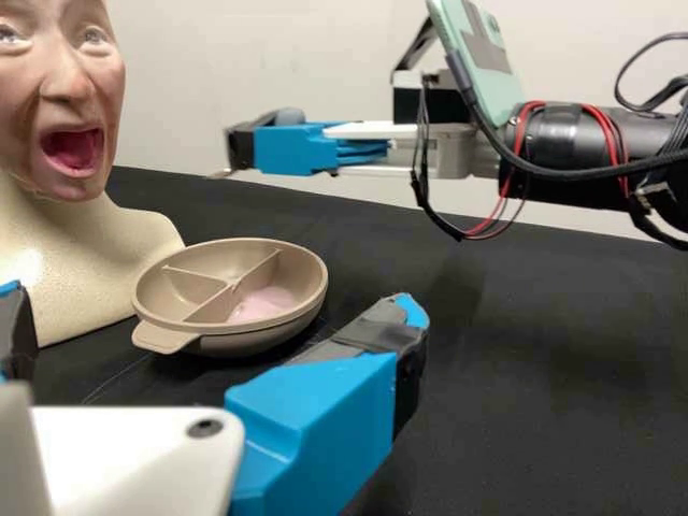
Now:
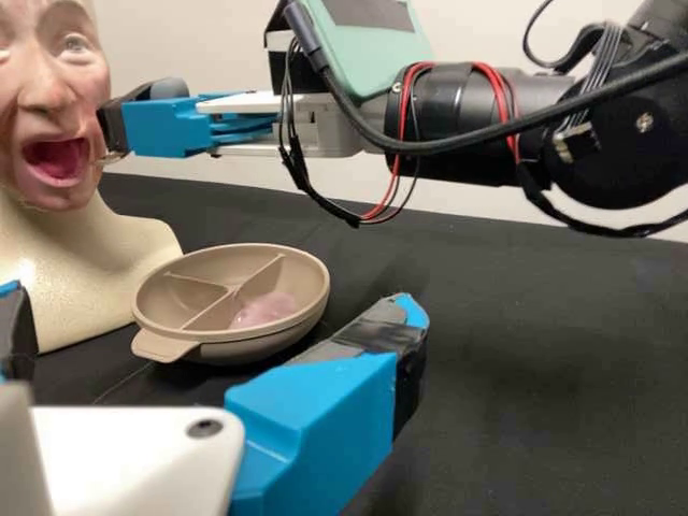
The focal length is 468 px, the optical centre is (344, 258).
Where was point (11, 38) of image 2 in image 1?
[33, 28]
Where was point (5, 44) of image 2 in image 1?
[28, 34]
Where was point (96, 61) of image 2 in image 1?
[112, 53]
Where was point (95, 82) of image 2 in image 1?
[112, 73]
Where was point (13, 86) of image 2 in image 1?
[35, 76]
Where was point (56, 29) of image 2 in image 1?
[76, 21]
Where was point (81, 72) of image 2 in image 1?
[99, 63]
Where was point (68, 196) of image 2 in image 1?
[83, 186]
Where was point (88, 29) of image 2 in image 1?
[105, 21]
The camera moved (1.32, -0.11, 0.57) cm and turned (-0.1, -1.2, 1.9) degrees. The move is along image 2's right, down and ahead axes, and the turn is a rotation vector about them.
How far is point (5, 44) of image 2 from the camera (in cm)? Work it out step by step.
Match in image 1: (28, 34)
Lens distortion: small
Without the rotation = (28, 34) rotated by (0.1, 1.2, -1.9) degrees = (35, 46)
Disparity in x = 35 - 5 = 30 px
Pixels from centre = 35 - 344 = -309 px
Depth = (focal length × move right - pixels from centre × move ahead) / disparity = (468 × 1.32 - (-309) × 0.57) / 30 = (617.76 - (-176.13)) / 30 = 793.89 / 30 = 26.5 cm
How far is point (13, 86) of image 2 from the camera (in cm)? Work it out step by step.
Match in image 1: (35, 76)
Lens distortion: small
Without the rotation = (35, 76) rotated by (0.1, 1.2, -1.9) degrees = (43, 88)
Disparity in x = 43 - 13 = 30 px
Pixels from centre = 43 - 344 = -301 px
Depth = (focal length × move right - pixels from centre × move ahead) / disparity = (468 × 1.32 - (-301) × 0.57) / 30 = (617.76 - (-171.57)) / 30 = 789.33 / 30 = 26.3 cm
